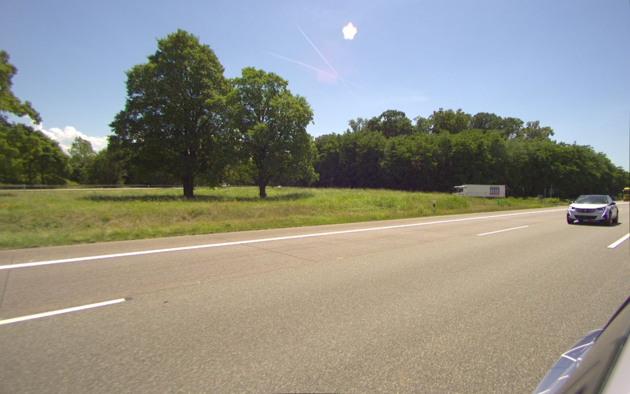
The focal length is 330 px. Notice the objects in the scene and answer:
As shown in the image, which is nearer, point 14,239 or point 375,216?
point 14,239

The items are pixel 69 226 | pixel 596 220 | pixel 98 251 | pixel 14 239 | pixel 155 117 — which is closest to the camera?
pixel 98 251

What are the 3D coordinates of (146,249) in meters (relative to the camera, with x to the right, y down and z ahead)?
(-4.41, 1.44, 8.74)

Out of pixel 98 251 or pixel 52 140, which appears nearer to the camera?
pixel 98 251

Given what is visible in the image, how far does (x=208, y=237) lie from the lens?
11.0 metres

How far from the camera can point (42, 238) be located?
955cm

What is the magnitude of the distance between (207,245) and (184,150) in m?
26.3

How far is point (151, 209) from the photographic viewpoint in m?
15.6

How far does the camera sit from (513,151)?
7737 centimetres

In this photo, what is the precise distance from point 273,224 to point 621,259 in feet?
37.0

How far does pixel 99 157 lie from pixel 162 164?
5571 cm

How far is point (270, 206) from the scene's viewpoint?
20.6 meters

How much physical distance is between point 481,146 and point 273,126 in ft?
214

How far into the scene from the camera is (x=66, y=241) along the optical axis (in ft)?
31.7

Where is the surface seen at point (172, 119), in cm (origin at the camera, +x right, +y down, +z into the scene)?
(-1319, -677, 3096)

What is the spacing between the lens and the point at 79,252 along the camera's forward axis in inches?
318

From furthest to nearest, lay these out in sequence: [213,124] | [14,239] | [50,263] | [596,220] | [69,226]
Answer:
[213,124]
[596,220]
[69,226]
[14,239]
[50,263]

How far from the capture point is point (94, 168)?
3089 inches

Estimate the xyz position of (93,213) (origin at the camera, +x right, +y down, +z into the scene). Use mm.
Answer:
(-9381, 836, 14046)

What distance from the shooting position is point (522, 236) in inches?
453

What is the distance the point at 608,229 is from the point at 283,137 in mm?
28083

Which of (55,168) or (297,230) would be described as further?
(55,168)

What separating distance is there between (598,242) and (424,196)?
2590 centimetres
